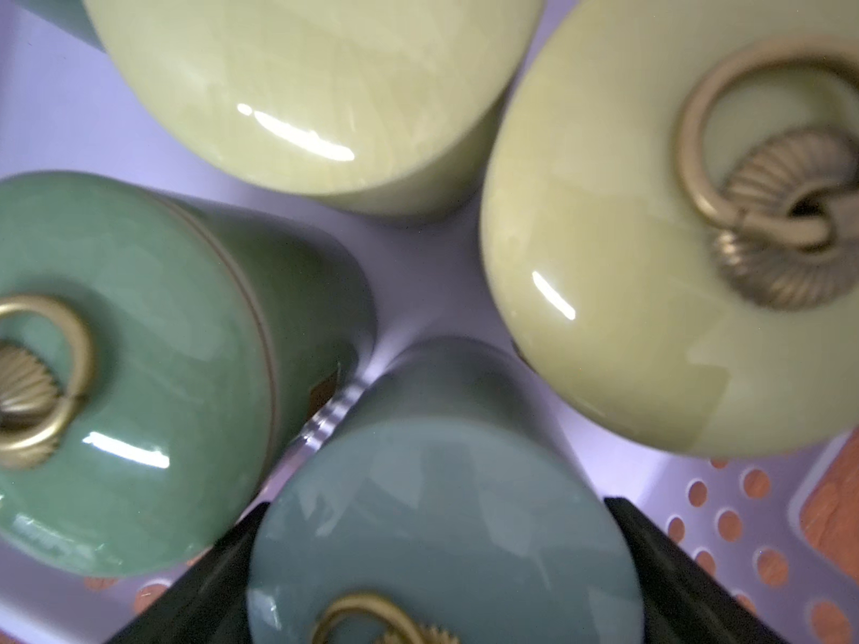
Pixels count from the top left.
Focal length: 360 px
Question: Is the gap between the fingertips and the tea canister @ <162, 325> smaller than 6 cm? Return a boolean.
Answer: False

